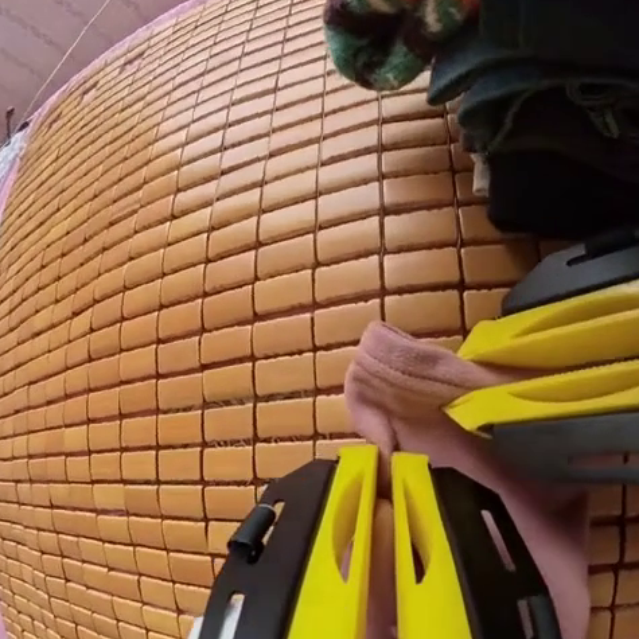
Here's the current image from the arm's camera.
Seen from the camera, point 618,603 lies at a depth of 122 mm.
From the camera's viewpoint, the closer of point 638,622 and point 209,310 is point 638,622.
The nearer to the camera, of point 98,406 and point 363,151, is point 363,151.
